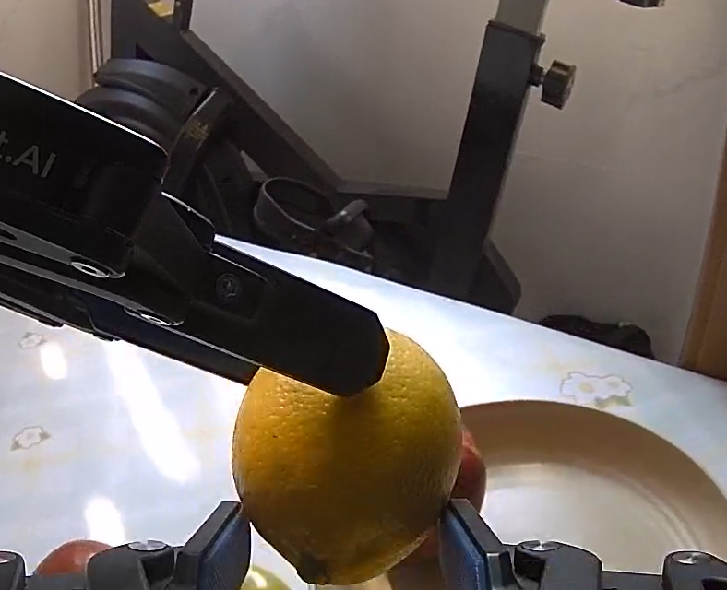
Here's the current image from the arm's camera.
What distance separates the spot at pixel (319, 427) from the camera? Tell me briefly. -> Approximately 5.0 inches.
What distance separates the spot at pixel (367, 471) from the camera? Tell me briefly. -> Approximately 4.9 inches.
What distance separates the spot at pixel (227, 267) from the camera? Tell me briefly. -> Approximately 4.3 inches.
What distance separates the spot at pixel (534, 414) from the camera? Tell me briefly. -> Approximately 13.6 inches.
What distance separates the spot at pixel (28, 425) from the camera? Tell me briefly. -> Approximately 15.6 inches.
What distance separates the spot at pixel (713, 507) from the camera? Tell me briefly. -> Approximately 11.1 inches.
